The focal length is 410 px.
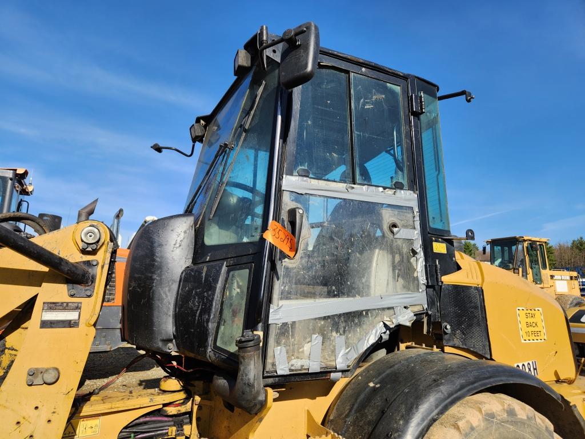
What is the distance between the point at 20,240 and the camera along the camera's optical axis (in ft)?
5.90

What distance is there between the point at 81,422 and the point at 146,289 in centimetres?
76

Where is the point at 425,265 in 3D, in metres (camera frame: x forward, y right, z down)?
(2.55, 0.83, 0.29)

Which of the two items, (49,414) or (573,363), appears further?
(573,363)

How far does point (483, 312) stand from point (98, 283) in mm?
2375

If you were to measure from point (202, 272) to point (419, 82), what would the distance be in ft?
6.53

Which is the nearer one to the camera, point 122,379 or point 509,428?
point 509,428

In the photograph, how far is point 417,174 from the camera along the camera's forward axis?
2697 millimetres

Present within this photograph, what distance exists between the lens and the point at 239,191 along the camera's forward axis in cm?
238

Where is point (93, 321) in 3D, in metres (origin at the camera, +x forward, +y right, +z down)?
(2.09, -1.01, 0.52)

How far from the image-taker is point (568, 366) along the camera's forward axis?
128 inches

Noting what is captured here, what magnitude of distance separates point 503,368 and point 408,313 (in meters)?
0.60

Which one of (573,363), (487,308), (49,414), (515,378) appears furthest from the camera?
(573,363)

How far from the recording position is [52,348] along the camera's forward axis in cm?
200

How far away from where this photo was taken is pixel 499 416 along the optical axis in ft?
7.04

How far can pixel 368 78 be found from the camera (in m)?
2.63

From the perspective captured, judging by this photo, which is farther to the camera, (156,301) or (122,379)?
(122,379)

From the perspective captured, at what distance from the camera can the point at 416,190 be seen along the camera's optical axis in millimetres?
2648

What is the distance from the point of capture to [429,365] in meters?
2.22

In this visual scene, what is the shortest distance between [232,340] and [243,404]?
12.0 inches

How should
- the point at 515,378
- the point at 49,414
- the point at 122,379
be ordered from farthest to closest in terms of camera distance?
the point at 122,379 > the point at 515,378 > the point at 49,414

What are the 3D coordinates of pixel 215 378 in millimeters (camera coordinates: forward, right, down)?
(2102, -397, 812)

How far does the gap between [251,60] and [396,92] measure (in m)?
1.00
